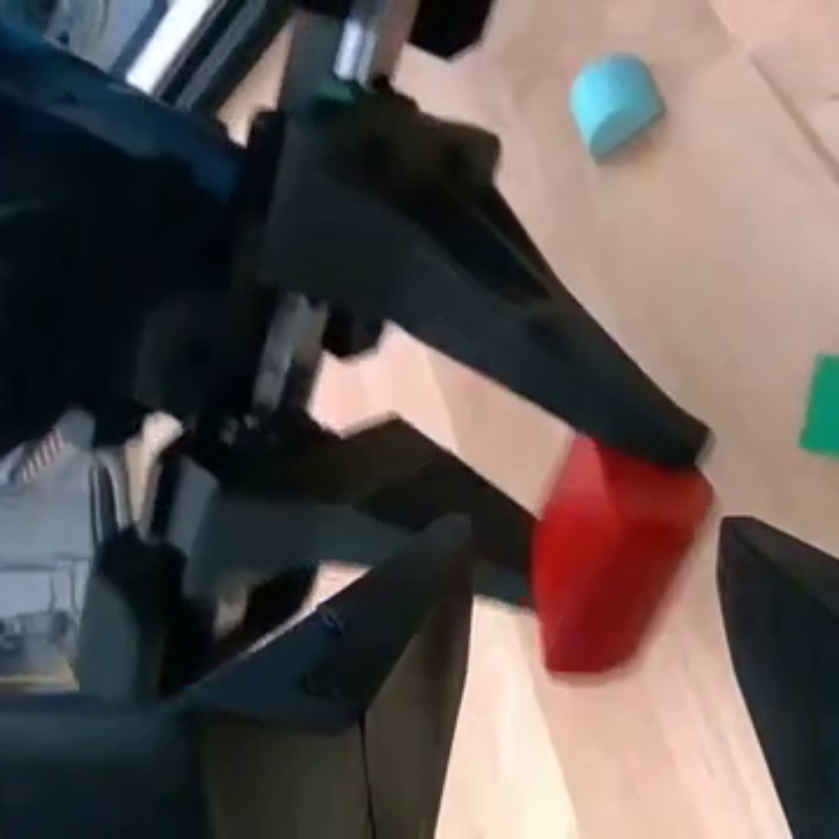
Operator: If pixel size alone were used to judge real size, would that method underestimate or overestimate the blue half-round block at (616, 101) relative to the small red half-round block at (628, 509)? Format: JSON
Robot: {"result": "underestimate"}
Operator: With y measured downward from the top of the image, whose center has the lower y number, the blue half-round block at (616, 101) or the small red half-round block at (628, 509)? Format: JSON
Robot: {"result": "the blue half-round block"}
